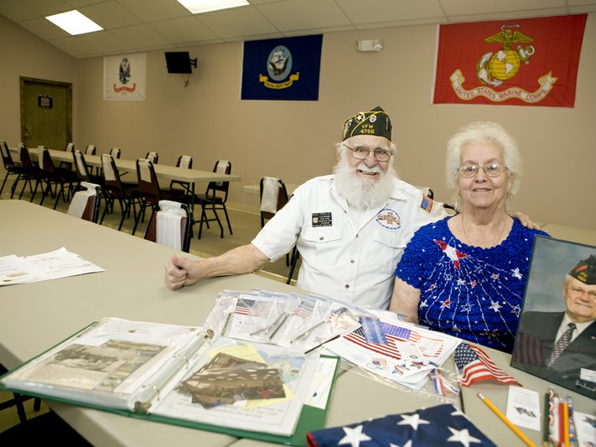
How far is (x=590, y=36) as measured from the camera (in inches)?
180

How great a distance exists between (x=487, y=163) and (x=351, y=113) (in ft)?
17.4

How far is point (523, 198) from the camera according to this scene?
5239 mm

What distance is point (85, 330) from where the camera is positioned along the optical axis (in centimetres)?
104

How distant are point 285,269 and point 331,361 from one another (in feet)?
11.8

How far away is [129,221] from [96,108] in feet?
20.9

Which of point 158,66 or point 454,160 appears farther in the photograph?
point 158,66

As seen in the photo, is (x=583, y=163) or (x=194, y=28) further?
(x=194, y=28)

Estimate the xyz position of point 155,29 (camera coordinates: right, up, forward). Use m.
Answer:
(-2.92, 3.97, 8.32)

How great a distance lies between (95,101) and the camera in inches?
438

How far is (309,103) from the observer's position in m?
7.05

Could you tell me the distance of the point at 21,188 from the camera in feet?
29.5

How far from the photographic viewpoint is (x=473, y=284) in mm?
1473

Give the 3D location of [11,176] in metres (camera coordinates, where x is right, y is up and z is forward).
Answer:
(-7.20, 1.18, 10.31)

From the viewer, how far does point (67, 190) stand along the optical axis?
8.93 metres

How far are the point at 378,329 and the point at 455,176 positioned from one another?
82 centimetres

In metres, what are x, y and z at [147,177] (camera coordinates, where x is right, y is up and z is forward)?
(-1.96, 0.60, 5.29)

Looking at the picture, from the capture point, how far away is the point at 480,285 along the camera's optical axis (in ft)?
4.81

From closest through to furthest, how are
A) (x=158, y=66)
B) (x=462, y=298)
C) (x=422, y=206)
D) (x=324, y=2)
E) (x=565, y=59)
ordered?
(x=462, y=298), (x=422, y=206), (x=565, y=59), (x=324, y=2), (x=158, y=66)

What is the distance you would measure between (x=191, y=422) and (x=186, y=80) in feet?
30.1

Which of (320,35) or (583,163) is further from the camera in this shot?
(320,35)

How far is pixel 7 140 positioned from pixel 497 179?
12011mm

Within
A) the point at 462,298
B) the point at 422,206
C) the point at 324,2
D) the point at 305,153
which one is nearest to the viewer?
the point at 462,298
